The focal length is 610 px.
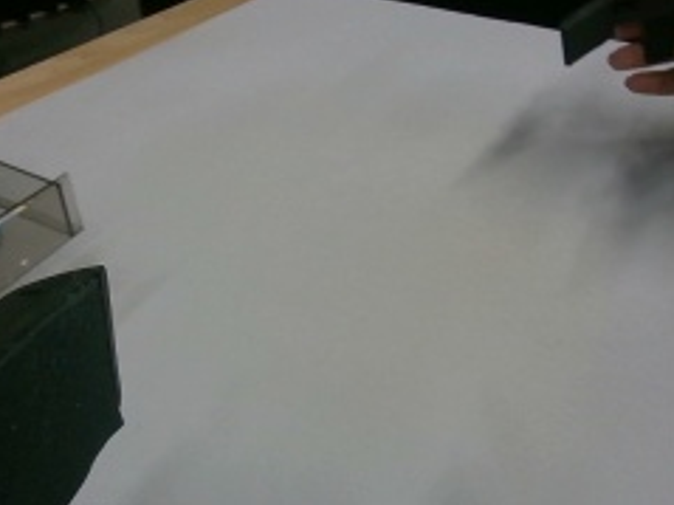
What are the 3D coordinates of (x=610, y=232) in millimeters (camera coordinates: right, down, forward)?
(152, -11, 335)

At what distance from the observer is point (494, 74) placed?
497 millimetres

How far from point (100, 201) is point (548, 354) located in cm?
25.6

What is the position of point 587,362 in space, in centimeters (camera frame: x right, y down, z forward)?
(11.0, 4.8, 26.3)

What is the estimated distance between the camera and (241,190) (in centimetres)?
36.5

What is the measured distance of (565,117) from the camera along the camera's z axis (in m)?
0.44

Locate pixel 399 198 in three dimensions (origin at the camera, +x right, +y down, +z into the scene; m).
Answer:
(0.037, -0.031, 0.359)

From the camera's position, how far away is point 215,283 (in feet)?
0.99

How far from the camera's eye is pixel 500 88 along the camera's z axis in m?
0.47

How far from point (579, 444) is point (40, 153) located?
352 millimetres

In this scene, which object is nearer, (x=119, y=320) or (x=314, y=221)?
(x=119, y=320)

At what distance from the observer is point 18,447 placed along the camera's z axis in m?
0.07

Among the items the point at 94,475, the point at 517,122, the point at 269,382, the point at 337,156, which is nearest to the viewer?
the point at 94,475

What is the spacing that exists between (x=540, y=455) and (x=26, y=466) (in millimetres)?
201

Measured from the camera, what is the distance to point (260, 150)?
399 millimetres

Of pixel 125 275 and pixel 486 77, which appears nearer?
pixel 125 275

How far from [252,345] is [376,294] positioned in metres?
0.07

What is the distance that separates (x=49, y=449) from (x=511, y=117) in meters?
0.42

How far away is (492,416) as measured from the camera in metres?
0.24

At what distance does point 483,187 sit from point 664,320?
0.13m

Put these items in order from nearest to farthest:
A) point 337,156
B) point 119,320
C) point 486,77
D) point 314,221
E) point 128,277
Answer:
point 119,320 < point 128,277 < point 314,221 < point 337,156 < point 486,77

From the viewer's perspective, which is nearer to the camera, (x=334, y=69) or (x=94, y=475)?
(x=94, y=475)

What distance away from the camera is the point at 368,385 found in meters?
0.25
